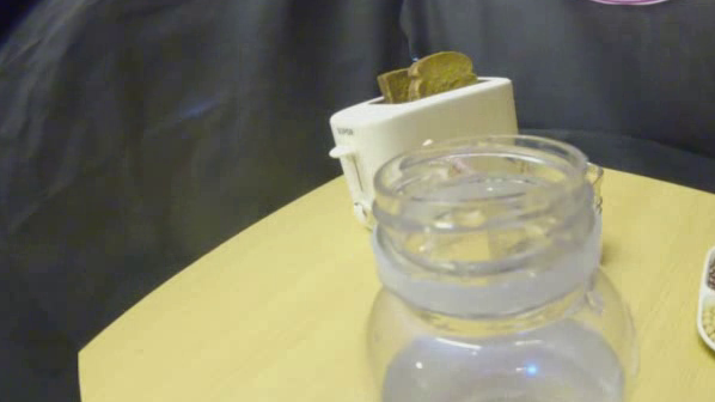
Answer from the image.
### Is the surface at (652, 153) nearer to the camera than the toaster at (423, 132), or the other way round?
The toaster at (423, 132) is nearer the lens.

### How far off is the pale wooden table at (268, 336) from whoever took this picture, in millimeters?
It's about 385 mm away.

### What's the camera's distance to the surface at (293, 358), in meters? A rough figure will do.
It's about 0.34 m away.

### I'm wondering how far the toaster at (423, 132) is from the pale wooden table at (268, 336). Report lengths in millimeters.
Best guess: 291 mm.

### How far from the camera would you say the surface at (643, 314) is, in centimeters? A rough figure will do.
Roughly 23 cm from the viewpoint.

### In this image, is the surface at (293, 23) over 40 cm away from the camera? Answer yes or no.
Yes.

